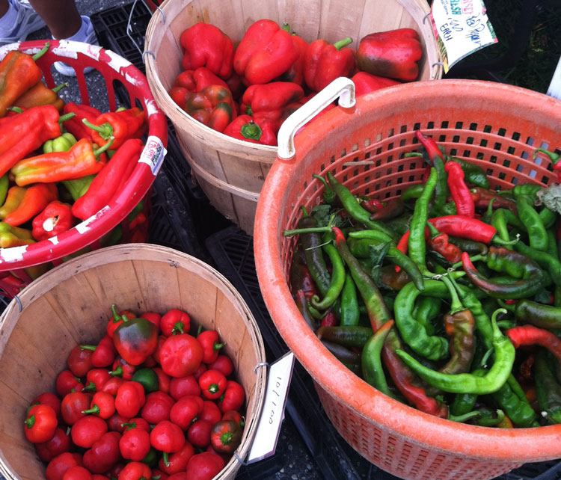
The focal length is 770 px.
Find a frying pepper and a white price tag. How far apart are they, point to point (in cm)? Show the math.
Frying pepper: pixel (393, 336), depth ≈ 88.1 cm
White price tag: pixel (272, 409), depth ≈ 91.9 cm
Gap across the image ≈ 16.5 cm
Depth gap = 91.9 − 88.1 = 3.8 cm
Total distance = √(gap across the image² + depth gap²) = √(16.5² + 3.8²) = 16.9 cm
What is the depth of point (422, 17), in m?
1.137
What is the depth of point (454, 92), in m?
0.964
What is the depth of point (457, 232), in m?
0.967
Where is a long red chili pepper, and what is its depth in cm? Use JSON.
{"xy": [459, 190], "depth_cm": 100.2}
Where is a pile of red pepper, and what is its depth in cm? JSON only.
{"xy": [278, 73], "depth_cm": 121.7}
